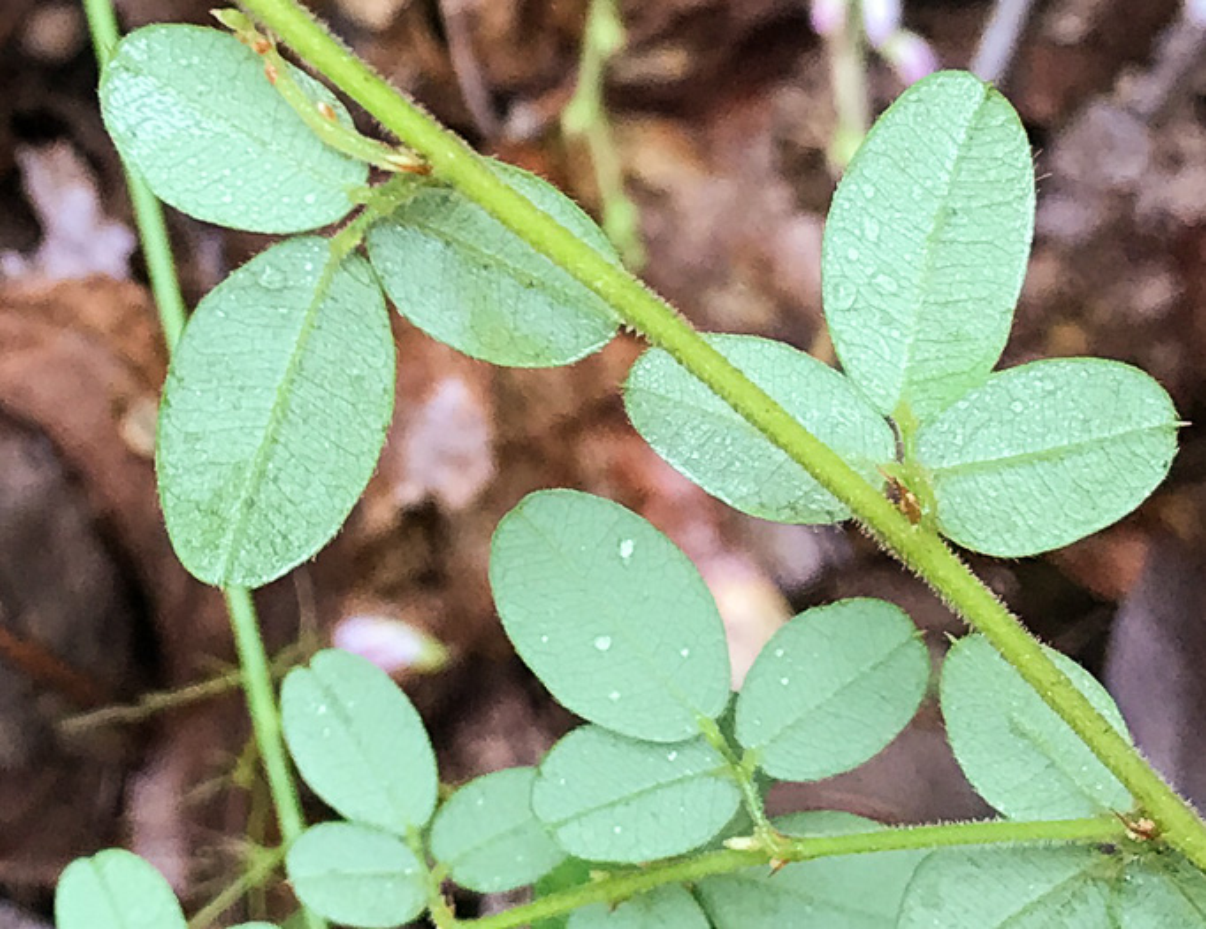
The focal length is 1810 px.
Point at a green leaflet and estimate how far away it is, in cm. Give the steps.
Location: (273, 414)
Endpoints: (220, 581), (326, 245)
Span in pixels = √((326 - 220)² + (581 - 245)²) = 352 px
Physical span ≈ 1.7 cm
Distance = focal length × physical span / span in pixels = 1810 × 1.7 / 352 = 8.7 cm
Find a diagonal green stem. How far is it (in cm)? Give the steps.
Location: (803, 853)
Endpoints: (458, 922), (1111, 816)
Span in pixels = √((1111 - 458)² + (922 - 816)²) = 662 px
Physical span ≈ 3.2 cm
Distance = focal length × physical span / span in pixels = 1810 × 3.2 / 662 = 8.7 cm
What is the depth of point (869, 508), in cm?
8.4
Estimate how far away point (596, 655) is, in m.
0.095
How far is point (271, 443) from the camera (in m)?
0.086
